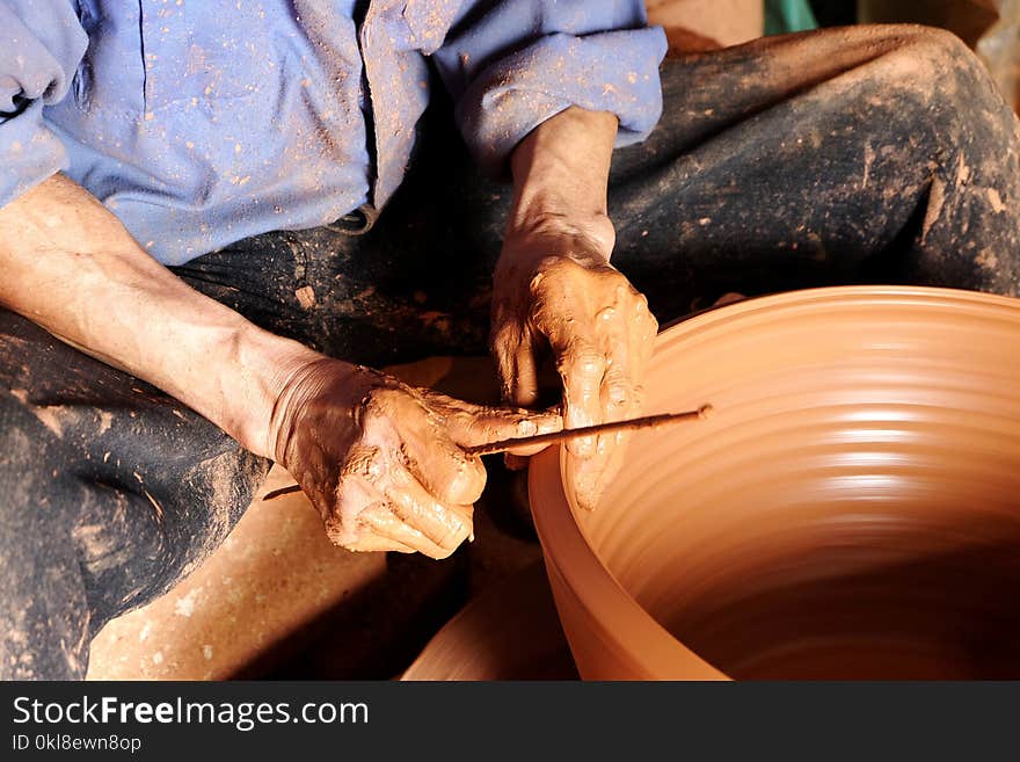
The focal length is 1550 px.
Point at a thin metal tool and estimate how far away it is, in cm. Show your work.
Pixel: (561, 436)
Edge pixels: (262, 499), (711, 408)
Size in pixels = √((711 − 262)² + (499 − 408)²) = 458 px
Real size ≈ 27.0 cm
Distance = focal length × real size / size in pixels = 1550 × 27.0 / 458 = 91.4 cm
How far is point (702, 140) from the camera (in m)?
1.259
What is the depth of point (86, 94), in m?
1.045
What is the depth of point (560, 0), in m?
1.167
